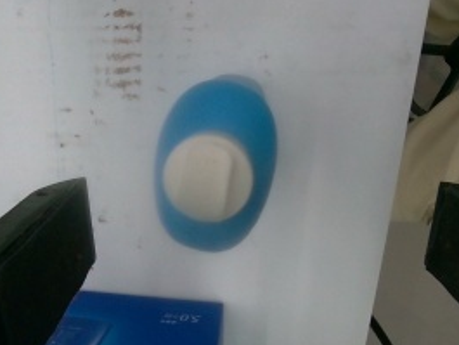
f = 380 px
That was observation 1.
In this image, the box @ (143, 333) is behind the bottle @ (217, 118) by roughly 0.15 m.
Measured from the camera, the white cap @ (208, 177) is 0.13 m away.
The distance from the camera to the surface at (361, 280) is 0.34 m.
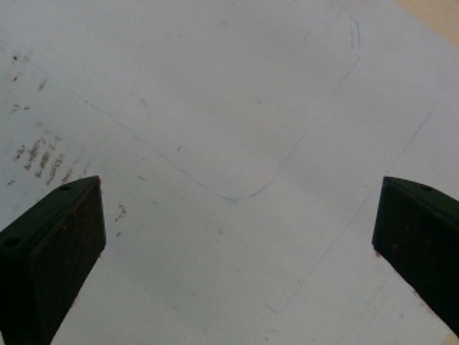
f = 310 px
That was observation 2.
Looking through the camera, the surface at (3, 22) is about 0.24 m away.
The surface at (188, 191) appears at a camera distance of 0.25 m.
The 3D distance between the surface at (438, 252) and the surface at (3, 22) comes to 0.31 m.
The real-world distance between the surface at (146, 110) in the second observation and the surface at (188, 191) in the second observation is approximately 0.07 m.
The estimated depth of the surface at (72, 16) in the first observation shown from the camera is 0.30 m.
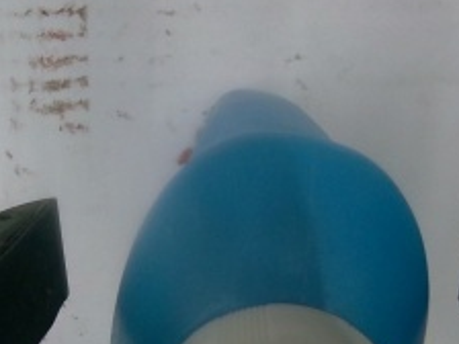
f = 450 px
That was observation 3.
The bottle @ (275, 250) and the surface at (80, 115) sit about 0.18 m from each other.
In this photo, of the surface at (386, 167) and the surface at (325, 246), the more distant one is the surface at (386, 167).
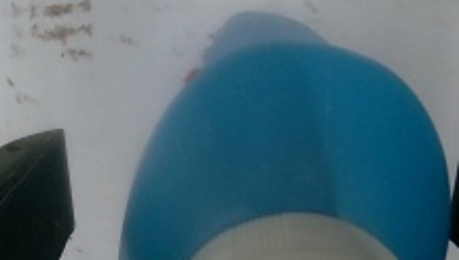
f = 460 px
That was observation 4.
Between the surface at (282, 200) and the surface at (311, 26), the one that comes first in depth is the surface at (282, 200).
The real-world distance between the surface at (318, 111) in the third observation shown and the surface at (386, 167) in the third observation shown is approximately 0.05 m.
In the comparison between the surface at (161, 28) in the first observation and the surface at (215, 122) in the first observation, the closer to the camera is the surface at (215, 122) in the first observation.
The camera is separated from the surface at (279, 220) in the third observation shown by 0.06 m.
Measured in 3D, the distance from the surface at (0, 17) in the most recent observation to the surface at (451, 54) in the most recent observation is 0.22 m.
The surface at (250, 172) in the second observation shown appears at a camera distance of 0.24 m.
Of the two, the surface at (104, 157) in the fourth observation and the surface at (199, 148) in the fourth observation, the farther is the surface at (104, 157) in the fourth observation.
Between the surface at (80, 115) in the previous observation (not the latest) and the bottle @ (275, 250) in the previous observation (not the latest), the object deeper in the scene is the surface at (80, 115) in the previous observation (not the latest).
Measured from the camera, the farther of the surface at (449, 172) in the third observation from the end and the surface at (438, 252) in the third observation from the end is the surface at (449, 172) in the third observation from the end.
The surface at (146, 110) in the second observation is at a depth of 0.24 m.
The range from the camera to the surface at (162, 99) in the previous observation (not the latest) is 0.22 m.
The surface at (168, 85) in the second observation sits 0.24 m from the camera.
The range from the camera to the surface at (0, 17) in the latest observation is 0.21 m.
